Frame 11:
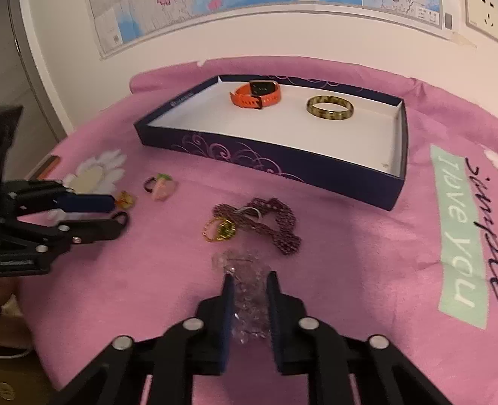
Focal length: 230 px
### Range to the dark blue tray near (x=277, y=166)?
About 19 centimetres

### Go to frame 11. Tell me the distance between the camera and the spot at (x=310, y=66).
About 35 centimetres

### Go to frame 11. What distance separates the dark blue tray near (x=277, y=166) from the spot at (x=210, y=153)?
About 7 centimetres

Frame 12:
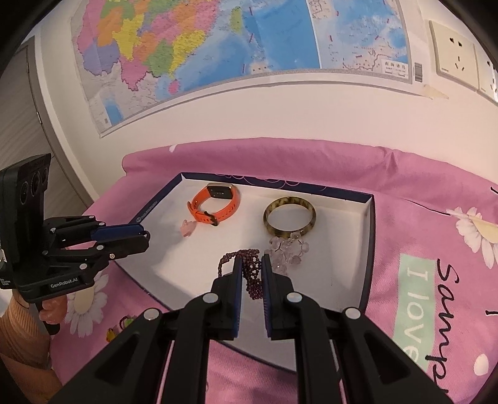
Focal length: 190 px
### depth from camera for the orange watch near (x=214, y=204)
About 27 centimetres

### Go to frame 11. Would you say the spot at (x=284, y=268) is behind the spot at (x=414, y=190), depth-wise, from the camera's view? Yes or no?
No

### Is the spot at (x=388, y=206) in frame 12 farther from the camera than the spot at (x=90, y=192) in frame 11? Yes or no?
No

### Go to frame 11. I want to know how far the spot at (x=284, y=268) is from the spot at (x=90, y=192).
About 24 centimetres

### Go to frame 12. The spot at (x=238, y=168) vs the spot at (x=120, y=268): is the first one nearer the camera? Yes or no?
No

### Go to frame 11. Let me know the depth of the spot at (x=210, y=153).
About 22 centimetres

